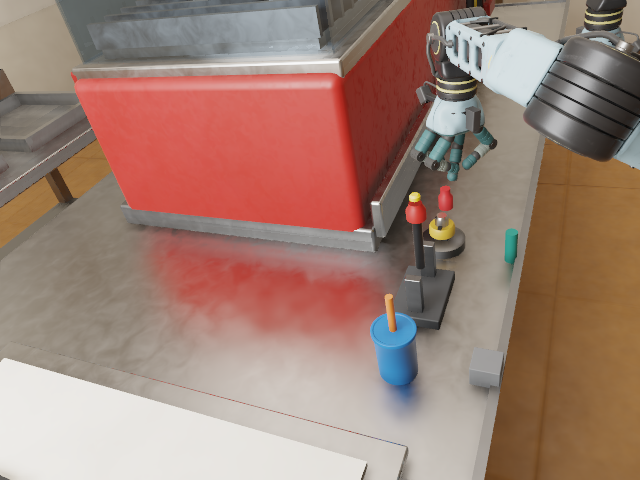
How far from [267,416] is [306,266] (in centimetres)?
50.4

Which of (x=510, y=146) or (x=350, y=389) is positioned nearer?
(x=350, y=389)

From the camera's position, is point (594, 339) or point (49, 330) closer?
point (49, 330)

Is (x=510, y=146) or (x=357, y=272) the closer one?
(x=357, y=272)

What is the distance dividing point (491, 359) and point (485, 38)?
2.277 ft

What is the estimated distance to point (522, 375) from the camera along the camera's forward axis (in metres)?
2.06

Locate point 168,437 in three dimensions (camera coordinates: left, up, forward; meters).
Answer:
(0.305, -0.397, 1.079)

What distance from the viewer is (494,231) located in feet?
4.86

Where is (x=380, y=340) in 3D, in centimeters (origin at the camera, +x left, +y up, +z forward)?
(-12.1, -20.1, 107.3)

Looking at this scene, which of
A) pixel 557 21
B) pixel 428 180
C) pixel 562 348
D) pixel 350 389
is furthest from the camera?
pixel 557 21

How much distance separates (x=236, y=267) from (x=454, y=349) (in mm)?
676

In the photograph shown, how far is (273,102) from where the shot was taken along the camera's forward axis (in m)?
1.31

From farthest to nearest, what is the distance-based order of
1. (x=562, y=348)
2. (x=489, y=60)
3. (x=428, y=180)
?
(x=562, y=348) → (x=428, y=180) → (x=489, y=60)

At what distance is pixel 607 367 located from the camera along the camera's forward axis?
6.623ft

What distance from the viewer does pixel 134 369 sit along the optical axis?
130.6cm

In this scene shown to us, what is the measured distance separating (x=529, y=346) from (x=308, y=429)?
1404 millimetres

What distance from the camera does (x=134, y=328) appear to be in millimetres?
1425

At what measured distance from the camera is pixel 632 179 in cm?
290.9

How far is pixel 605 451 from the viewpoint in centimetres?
177.1

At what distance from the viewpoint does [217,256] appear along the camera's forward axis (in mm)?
1616

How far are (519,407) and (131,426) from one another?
4.638ft

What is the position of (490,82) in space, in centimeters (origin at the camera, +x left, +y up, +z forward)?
(-18.1, 16.7, 56.9)

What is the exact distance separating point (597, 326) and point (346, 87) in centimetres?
157.7
